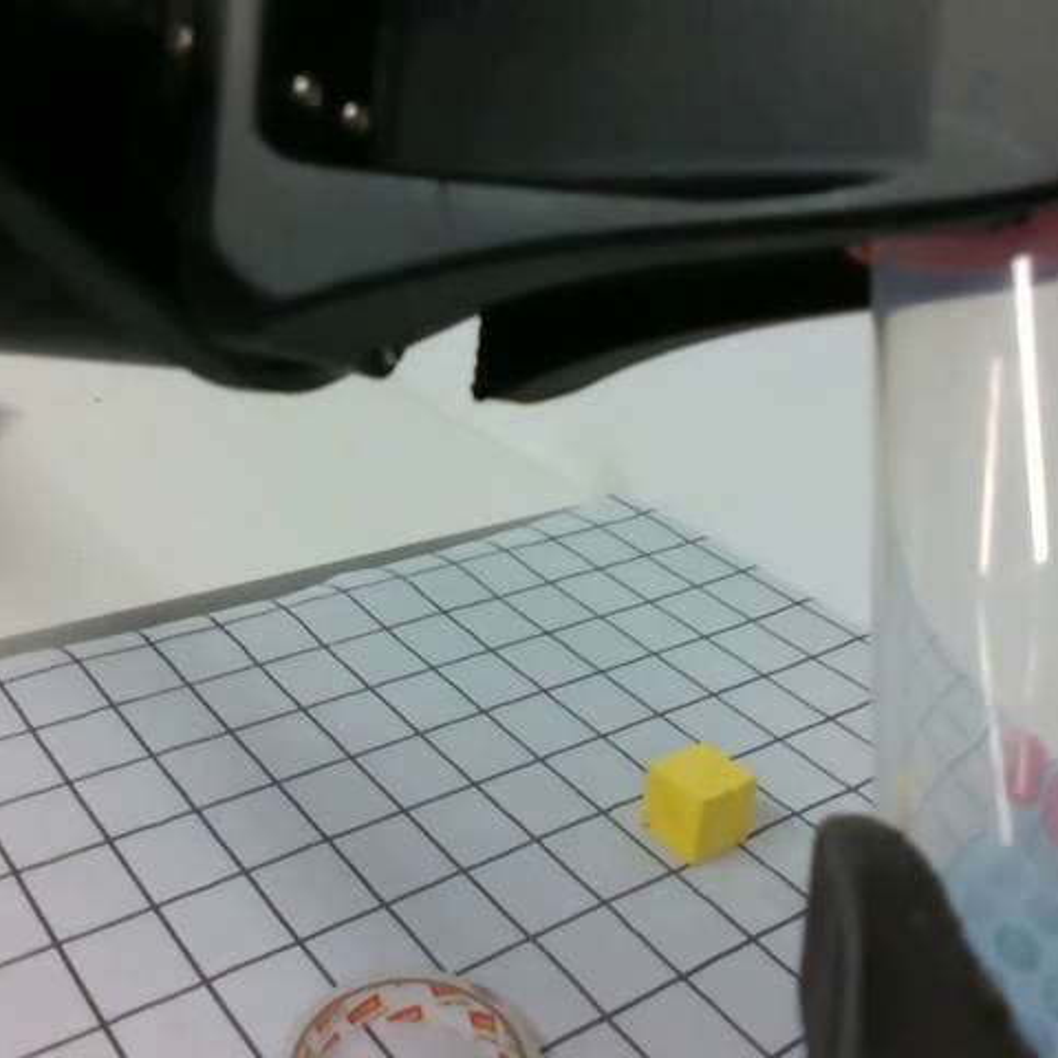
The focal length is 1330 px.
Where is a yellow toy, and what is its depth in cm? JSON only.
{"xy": [697, 805], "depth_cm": 56.4}
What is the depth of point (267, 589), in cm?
77.3
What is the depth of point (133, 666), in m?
0.67
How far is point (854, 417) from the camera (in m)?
0.75
